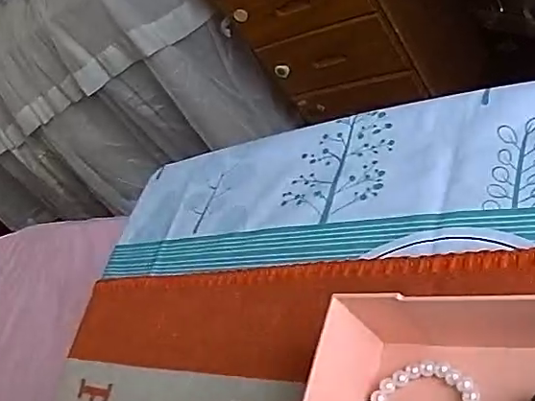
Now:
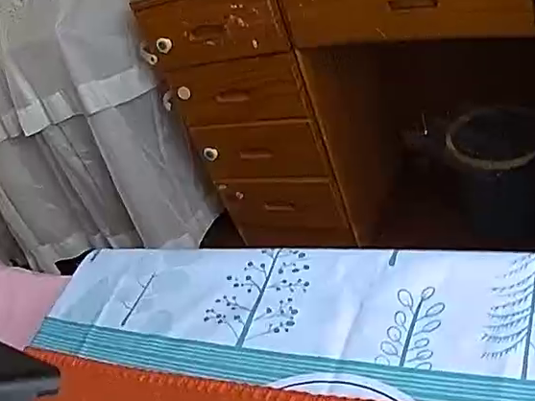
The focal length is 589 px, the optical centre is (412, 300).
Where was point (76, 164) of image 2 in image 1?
[146, 112]
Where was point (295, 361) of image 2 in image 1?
[388, 225]
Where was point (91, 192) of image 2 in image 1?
[168, 137]
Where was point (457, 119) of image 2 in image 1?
out of view
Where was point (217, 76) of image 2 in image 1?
out of view
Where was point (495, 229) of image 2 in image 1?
out of view
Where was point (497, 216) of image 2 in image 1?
out of view
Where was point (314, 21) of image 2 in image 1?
out of view
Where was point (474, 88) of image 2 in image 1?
out of view
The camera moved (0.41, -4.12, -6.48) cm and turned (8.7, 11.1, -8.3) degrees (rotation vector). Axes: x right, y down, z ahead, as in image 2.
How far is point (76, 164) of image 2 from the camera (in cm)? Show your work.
In image 1: (146, 112)
Lens distortion: too large to triangulate
Estimated depth ≈ 123.8 cm
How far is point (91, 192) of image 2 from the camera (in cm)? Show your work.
In image 1: (168, 137)
Lens distortion: too large to triangulate
Estimated depth ≈ 129.7 cm
